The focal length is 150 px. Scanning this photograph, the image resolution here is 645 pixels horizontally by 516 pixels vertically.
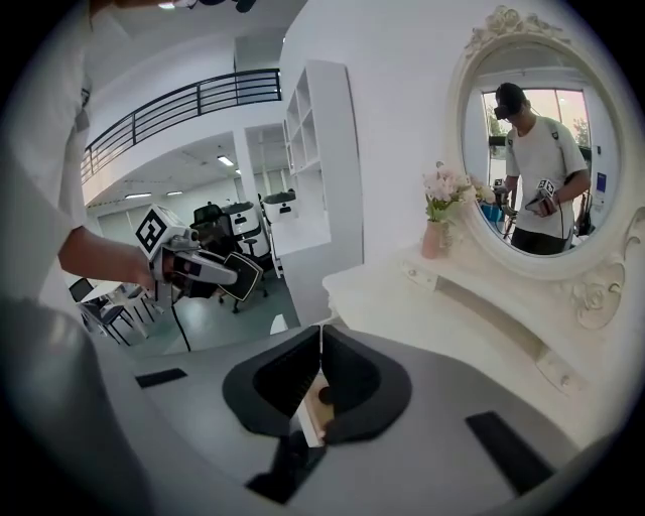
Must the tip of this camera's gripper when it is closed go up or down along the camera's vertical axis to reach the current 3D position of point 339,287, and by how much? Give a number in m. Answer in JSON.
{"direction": "down", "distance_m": 0.073}

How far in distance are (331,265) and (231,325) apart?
123.5cm

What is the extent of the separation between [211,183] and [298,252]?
4.661 metres

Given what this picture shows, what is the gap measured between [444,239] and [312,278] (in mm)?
797

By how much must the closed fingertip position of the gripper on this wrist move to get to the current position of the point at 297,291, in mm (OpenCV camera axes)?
(-171, 211, 931)

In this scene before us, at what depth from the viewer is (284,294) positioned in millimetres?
1701

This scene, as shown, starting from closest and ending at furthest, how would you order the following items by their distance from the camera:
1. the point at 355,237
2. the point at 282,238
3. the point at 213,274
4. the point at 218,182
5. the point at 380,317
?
1. the point at 213,274
2. the point at 380,317
3. the point at 355,237
4. the point at 282,238
5. the point at 218,182

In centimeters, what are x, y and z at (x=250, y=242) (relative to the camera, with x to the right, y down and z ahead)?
(-83.8, -12.8, 166.6)

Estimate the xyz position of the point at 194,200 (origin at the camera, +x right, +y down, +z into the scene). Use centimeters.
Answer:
(-382.3, -158.0, 362.4)

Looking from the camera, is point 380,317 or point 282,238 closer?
point 380,317

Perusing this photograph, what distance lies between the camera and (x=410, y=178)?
0.555 meters

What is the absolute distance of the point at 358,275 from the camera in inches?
23.87

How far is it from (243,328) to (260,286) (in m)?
0.650

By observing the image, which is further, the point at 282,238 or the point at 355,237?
the point at 282,238

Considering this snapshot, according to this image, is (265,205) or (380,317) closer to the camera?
(380,317)

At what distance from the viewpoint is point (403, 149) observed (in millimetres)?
531

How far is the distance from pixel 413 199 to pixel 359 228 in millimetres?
464

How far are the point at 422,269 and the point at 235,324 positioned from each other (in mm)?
1673

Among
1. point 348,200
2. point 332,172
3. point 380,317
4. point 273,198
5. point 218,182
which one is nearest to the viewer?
point 380,317

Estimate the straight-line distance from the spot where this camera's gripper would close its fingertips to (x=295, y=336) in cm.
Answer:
1.9

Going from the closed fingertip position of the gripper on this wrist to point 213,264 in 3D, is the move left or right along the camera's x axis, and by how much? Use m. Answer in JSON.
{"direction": "left", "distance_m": 0.162}

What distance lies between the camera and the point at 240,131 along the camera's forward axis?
79.35 inches

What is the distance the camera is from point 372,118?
2.014 ft

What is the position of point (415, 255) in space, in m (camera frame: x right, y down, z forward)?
(0.334, 0.007, 0.510)

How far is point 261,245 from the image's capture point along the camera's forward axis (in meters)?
2.124

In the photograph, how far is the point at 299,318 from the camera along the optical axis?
113.6cm

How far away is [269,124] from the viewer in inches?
84.12
